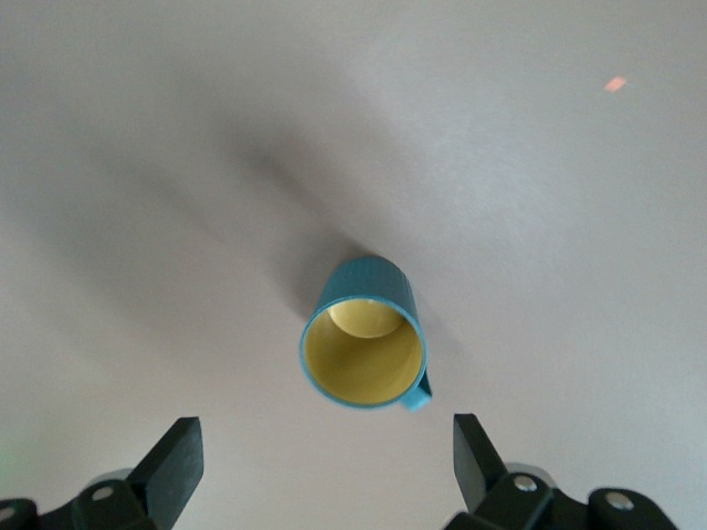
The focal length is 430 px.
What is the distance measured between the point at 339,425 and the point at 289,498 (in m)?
0.10

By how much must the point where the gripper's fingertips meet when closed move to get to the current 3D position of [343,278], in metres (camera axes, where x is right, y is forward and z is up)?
(0.001, 0.141, 0.051)

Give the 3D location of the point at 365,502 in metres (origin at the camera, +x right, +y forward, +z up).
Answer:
(0.009, 0.422, -0.235)

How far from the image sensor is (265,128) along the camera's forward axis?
12.65 inches

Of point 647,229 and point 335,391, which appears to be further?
point 647,229

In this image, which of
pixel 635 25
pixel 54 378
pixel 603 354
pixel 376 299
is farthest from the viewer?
pixel 54 378

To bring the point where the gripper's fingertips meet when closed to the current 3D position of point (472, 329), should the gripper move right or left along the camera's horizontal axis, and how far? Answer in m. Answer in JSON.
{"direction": "right", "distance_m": 0.108}

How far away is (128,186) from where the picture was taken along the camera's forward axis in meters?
0.34

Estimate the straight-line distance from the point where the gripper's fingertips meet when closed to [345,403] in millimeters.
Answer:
123

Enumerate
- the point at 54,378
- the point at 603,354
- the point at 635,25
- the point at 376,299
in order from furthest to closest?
the point at 54,378 > the point at 603,354 > the point at 635,25 > the point at 376,299

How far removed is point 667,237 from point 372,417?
0.28 m

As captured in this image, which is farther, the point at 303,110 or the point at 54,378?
the point at 54,378

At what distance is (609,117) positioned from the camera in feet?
0.99

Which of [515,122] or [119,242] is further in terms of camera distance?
[119,242]

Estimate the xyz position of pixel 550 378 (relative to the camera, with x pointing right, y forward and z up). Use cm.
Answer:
(16.7, 36.6, -9.6)

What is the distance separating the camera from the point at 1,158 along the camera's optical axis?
0.34m

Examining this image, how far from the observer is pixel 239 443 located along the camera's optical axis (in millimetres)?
411

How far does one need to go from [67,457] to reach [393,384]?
36.9cm

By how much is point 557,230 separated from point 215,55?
0.29m

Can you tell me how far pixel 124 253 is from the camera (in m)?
0.36

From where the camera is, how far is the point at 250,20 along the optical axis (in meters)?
0.30

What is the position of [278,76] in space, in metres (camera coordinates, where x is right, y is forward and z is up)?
(-0.056, 0.310, 0.138)

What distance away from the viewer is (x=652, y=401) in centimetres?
36.5

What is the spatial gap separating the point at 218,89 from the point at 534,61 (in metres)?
0.23

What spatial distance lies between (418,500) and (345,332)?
0.639 feet

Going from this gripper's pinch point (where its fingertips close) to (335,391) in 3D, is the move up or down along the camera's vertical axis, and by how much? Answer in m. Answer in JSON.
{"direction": "down", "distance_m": 0.024}

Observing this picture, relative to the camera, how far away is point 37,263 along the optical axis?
369 millimetres
